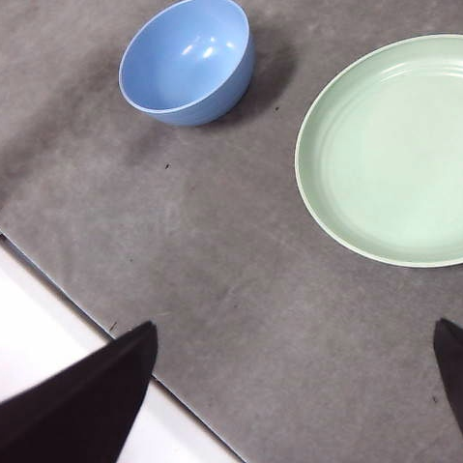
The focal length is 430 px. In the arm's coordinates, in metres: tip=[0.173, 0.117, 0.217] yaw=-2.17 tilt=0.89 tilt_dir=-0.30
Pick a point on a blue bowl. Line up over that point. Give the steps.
Blue bowl: pixel (186, 71)
Spot straight below the gripper: (396, 402)
Gap right in the picture ≈ -0.183 m
Gap up in the picture ≈ 0.328 m
Picture right, in the arm's axes = (cos(yaw), sin(yaw)) = (cos(-2.17), sin(-2.17)) = (-0.564, -0.826)
Picture up, in the arm's axes = (-sin(yaw), cos(yaw)) = (0.826, -0.564)
Move = gap right × picture right + gap up × picture up = -0.183 × (-0.564, -0.826) + 0.328 × (0.826, -0.564) = (0.374, -0.034) m
Target = tip + move = (0.173, 0.117) + (0.374, -0.034) = (0.547, 0.083) m
Length of the move = √(0.374² + (-0.034)²) = 0.376 m
Lined up to begin with (within 0.02 m)? 0.376 ≥ 0.02, so no
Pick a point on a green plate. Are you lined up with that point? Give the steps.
Green plate: pixel (437, 146)
Spot straight below the gripper: (396, 402)
Gap right in the picture ≈ 0.052 m
Gap up in the picture ≈ 0.186 m
Picture right, in the arm's axes = (cos(yaw), sin(yaw)) = (cos(-2.17), sin(-2.17)) = (-0.564, -0.826)
Picture up, in the arm's axes = (-sin(yaw), cos(yaw)) = (0.826, -0.564)
Move = gap right × picture right + gap up × picture up = 0.052 × (-0.564, -0.826) + 0.186 × (0.826, -0.564) = (0.124, -0.148) m
Target = tip + move = (0.173, 0.117) + (0.124, -0.148) = (0.297, -0.031) m
Length of the move = √(0.124² + (-0.148)²) = 0.193 m
Lined up (within 0.02 m)? 0.193 ≥ 0.02, so no
